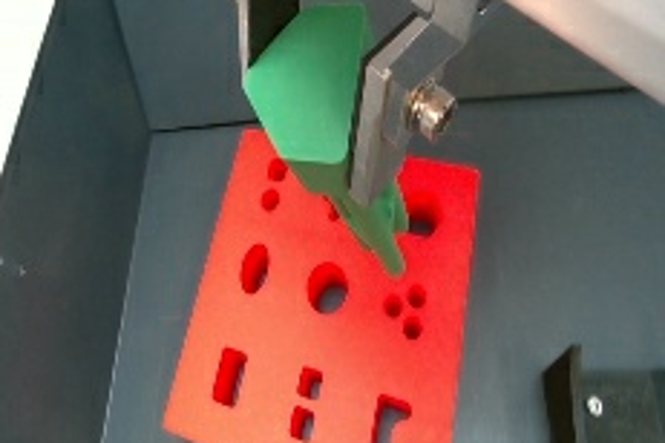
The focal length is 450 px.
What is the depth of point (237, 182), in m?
0.449
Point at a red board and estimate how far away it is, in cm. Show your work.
Location: (280, 263)
Edge pixels: (194, 314), (458, 357)
Apparent size = sqrt((458 - 194)^2 + (357 - 314)^2) = 267 px
Actual size: about 22.7 cm
Distance = focal length * actual size / apparent size = 450 * 22.7 / 267 = 38.3 cm
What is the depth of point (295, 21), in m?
0.145
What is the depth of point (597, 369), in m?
0.368
